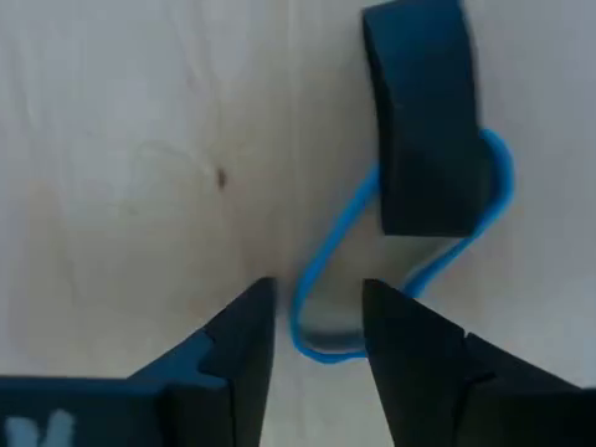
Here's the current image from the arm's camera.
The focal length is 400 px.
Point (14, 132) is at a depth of 96 millimetres.
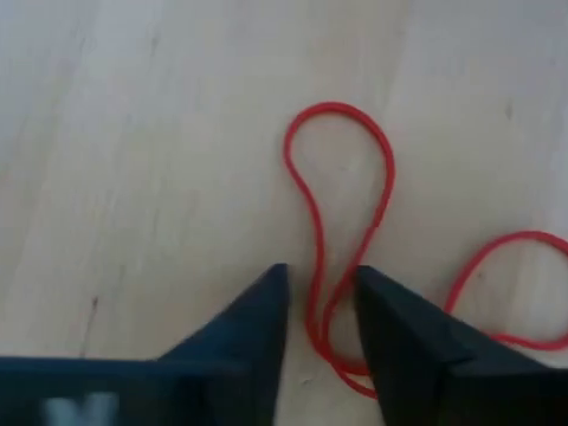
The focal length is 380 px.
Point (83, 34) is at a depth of 98 millimetres.
